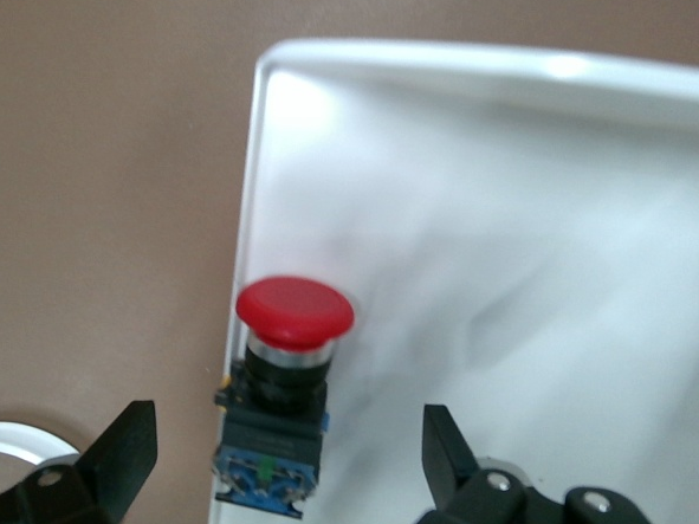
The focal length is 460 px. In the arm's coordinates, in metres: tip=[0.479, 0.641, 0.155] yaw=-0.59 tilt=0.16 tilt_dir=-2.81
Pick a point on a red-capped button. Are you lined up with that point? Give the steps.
Red-capped button: at (295, 312)
Going straight down, the gripper lands at: (306, 364)
Gap right in the image ≈ -0.006 m
Gap up in the image ≈ 0.021 m
Image right, in the arm's axes = (cos(yaw), sin(yaw)) = (cos(-0.59), sin(-0.59)) = (0.831, -0.556)
Image up, in the arm's axes = (-sin(yaw), cos(yaw)) = (0.556, 0.831)
Move = gap right * image right + gap up * image up = -0.006 * (0.831, -0.556) + 0.021 * (0.556, 0.831) = (0.007, 0.021) m
New position = tip + move = (0.479, 0.641) + (0.007, 0.021) = (0.486, 0.662) m
Length of the move = sqrt(0.007^2 + 0.021^2) = 0.022 m
Lined up (within 0.02 m)? 0.022 >= 0.02, so no
